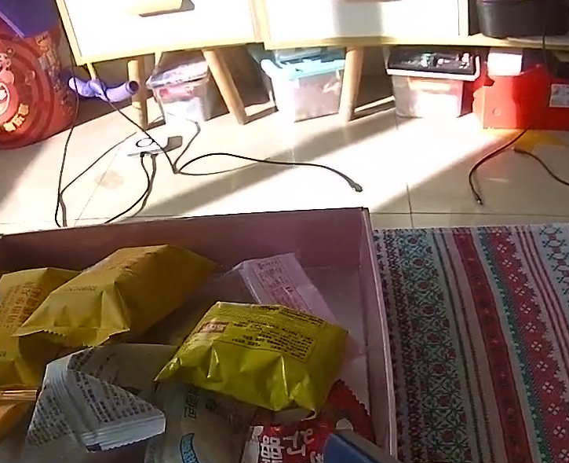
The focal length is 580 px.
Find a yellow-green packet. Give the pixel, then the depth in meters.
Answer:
[260,354], 0.253 meters

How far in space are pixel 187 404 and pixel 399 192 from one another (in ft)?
2.635

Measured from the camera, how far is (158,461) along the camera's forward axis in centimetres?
24.4

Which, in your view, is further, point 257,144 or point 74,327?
point 257,144

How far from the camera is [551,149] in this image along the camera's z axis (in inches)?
42.60

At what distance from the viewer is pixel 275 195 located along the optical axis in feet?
3.410

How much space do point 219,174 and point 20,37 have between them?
0.568 metres

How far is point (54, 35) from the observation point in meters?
1.284

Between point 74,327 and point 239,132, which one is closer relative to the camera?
point 74,327

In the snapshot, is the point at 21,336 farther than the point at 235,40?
No

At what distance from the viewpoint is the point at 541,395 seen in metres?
0.291

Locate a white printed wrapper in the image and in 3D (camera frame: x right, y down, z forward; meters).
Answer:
(99, 397), at (-0.081, 0.073, 0.243)

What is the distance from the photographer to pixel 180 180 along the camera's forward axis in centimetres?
109.9

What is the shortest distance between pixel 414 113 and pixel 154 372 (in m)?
1.052

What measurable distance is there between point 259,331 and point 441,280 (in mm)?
151

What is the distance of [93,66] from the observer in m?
1.214

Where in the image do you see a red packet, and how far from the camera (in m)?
[283,460], 0.236 m

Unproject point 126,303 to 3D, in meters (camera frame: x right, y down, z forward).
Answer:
(-0.077, 0.035, 0.279)

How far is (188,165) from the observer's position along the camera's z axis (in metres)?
1.136

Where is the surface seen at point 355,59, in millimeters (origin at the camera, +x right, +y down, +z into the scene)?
(150, -341, 1132)
